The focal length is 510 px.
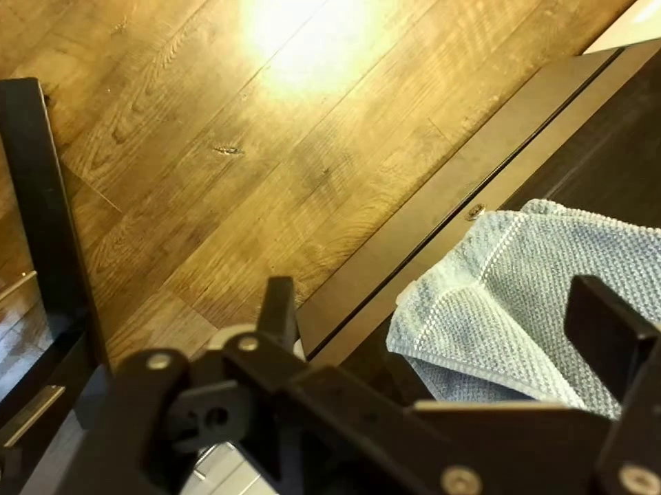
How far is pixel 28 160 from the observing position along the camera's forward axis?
2.856 ft

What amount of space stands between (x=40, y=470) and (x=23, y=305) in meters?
0.359

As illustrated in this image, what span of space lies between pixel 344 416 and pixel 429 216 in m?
0.837

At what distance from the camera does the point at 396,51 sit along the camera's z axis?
1.016m

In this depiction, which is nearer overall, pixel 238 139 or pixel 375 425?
pixel 375 425

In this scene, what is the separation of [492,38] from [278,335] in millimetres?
1092

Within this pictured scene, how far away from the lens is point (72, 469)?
8.1 centimetres

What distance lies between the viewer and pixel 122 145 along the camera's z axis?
96.2 cm

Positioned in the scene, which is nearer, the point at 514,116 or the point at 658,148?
the point at 658,148

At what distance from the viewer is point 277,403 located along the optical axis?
0.095 m

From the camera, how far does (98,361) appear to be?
959 mm

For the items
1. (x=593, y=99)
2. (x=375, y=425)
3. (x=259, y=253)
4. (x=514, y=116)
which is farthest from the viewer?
(x=259, y=253)

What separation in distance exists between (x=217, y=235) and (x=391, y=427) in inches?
38.31

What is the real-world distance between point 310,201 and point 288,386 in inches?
37.60

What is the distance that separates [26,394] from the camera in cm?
72.1

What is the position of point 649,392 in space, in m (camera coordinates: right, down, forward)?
(0.057, 0.026, 0.089)

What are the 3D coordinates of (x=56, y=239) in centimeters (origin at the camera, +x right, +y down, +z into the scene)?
(-48.6, -1.4, 90.5)

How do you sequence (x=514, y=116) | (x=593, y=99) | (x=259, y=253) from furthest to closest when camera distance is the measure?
(x=259, y=253)
(x=514, y=116)
(x=593, y=99)

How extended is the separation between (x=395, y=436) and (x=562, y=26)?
1.224m

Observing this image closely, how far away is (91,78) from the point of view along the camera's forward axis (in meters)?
0.932

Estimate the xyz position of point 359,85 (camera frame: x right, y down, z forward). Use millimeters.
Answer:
(57, -325, 1013)

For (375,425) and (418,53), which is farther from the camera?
(418,53)

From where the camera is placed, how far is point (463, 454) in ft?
0.240
